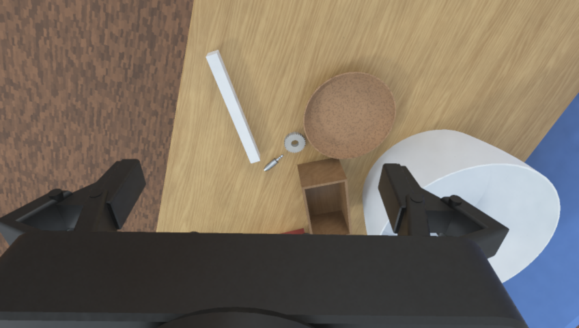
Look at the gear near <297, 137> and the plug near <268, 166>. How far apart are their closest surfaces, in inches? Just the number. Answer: 0.4
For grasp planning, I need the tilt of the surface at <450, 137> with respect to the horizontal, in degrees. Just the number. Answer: 80
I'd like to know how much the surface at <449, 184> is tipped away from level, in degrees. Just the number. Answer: 0
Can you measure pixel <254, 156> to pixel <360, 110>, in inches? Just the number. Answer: 6.7
